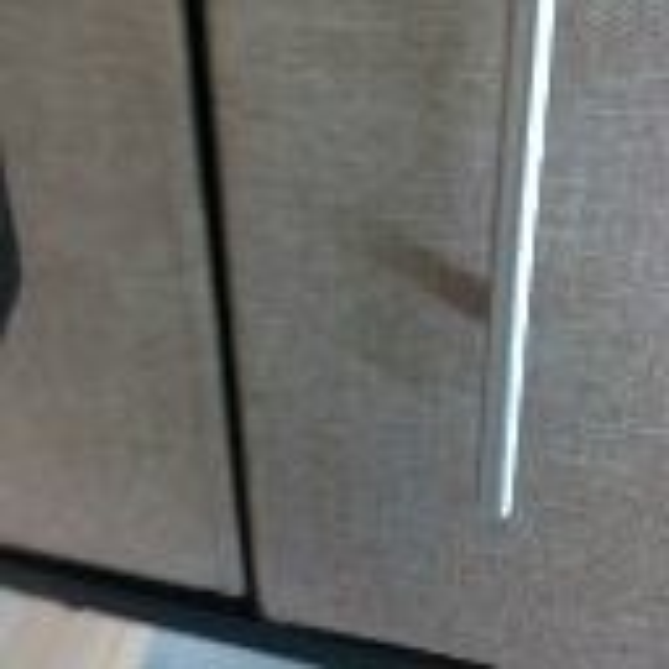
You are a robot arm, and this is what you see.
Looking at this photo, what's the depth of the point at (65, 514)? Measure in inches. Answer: It's roughly 12.2 in from the lens.
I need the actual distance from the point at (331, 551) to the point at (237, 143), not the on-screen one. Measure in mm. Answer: ~133 mm
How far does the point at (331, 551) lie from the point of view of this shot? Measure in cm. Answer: It's roughly 27.4 cm from the lens.
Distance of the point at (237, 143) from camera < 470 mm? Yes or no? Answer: Yes
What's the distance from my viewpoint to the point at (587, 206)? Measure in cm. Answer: 19.6 cm.
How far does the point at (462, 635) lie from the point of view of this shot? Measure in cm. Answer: 27.2 cm.
